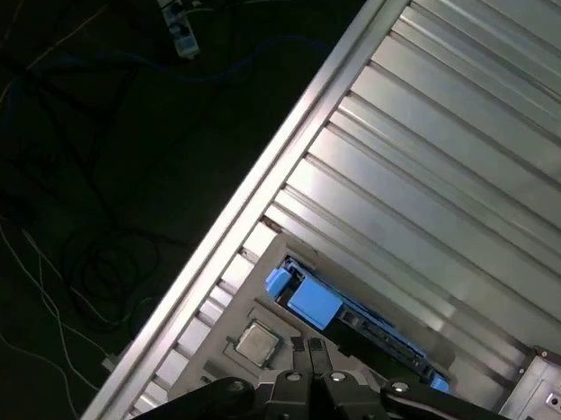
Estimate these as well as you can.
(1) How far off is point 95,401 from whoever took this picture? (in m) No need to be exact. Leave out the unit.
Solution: 0.4
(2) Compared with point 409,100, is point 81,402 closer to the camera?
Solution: No
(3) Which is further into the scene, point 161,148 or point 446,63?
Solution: point 161,148
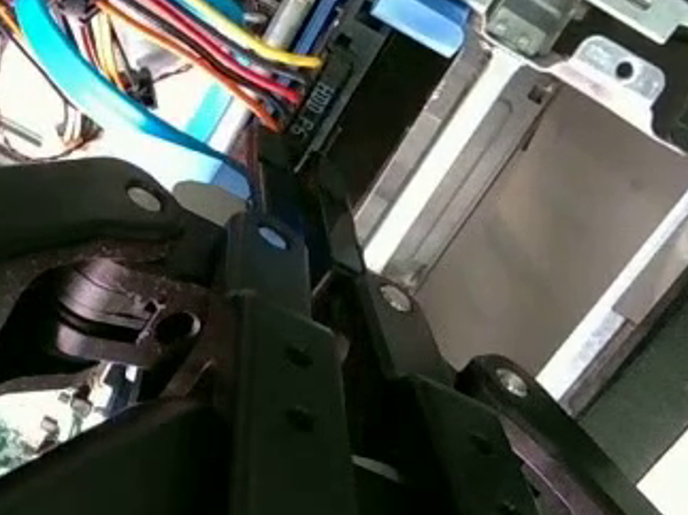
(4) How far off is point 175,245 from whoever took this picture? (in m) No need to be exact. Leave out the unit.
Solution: 0.1
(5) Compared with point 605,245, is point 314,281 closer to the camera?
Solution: Yes
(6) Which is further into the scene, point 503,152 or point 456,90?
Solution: point 503,152
